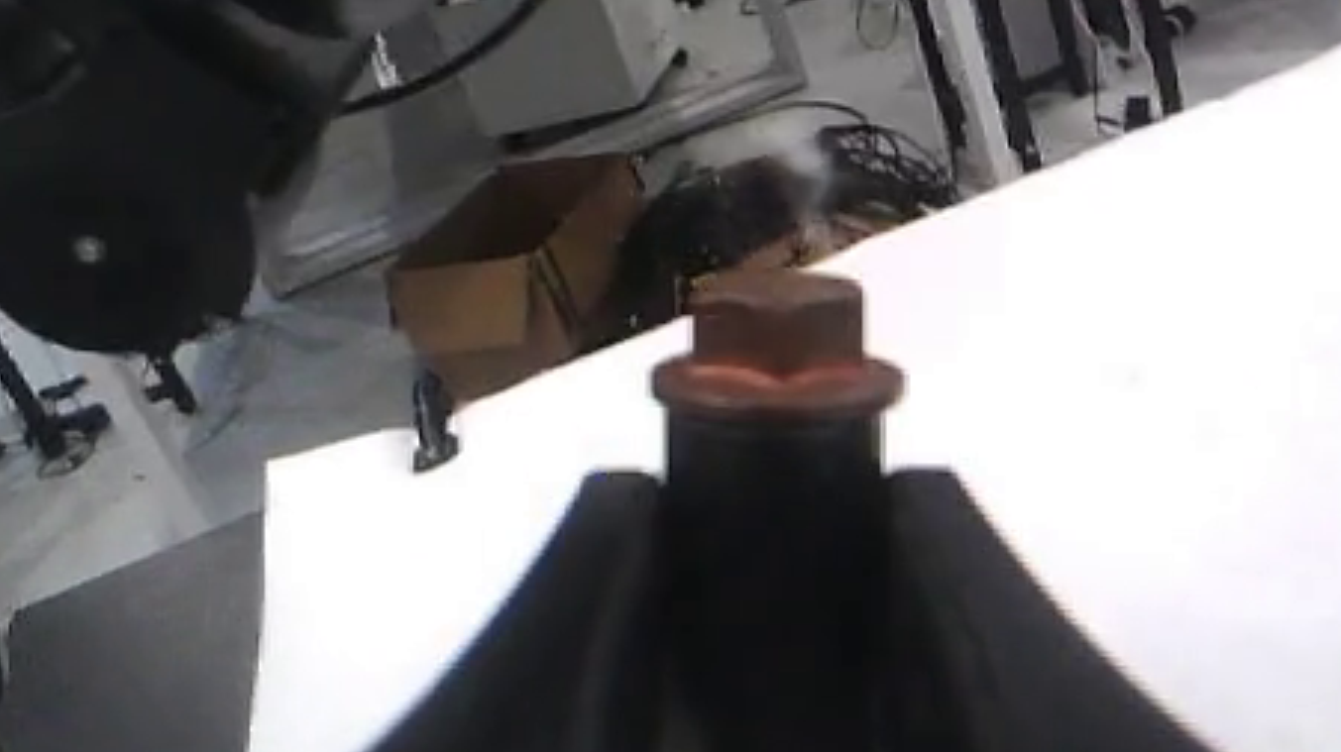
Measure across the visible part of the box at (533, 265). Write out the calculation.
True size ≈ 40.9 cm
Edges: (425, 358), (638, 176)
Size in the image = sqrt((638 - 425)^2 + (358 - 176)^2) = 280 px
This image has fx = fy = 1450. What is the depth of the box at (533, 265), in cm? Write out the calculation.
Distance = focal length * true size / size in the image = 1450 * 40.9 / 280 = 211.8 cm
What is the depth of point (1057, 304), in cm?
62.2
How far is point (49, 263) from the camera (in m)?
0.250
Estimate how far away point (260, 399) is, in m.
2.377
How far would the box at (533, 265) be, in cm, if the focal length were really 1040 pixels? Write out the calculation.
Distance = focal length * true size / size in the image = 1040 * 40.9 / 280 = 151.9 cm
